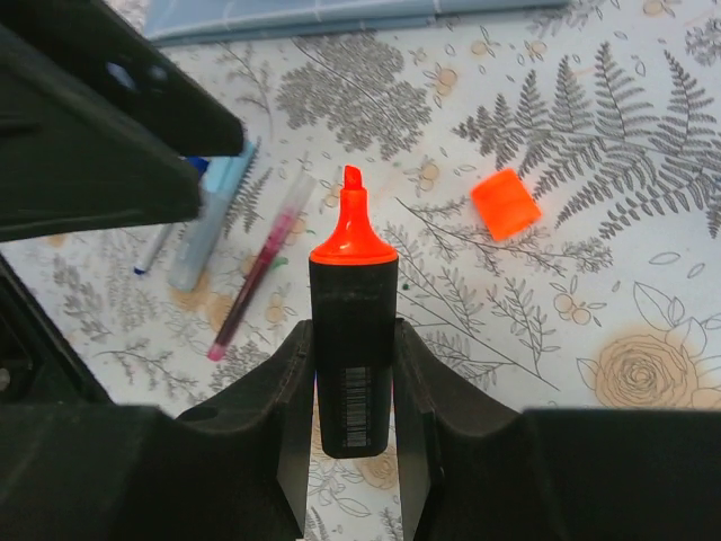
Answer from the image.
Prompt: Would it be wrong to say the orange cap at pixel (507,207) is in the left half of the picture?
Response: yes

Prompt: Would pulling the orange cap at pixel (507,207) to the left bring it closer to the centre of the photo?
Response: yes

